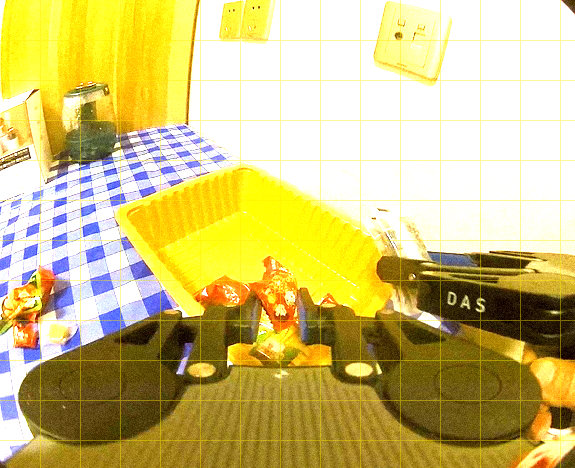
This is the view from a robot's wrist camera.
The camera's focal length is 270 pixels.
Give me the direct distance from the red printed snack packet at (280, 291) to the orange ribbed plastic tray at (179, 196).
22.9 cm
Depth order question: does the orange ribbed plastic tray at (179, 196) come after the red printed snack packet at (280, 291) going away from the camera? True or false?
True
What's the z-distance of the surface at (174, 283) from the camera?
20.4 cm
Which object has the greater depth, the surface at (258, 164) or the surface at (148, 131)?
The surface at (148, 131)
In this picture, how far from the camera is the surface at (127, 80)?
50.2 cm
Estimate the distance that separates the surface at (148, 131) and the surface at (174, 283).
55.8 cm
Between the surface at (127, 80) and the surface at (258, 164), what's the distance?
40.2 cm
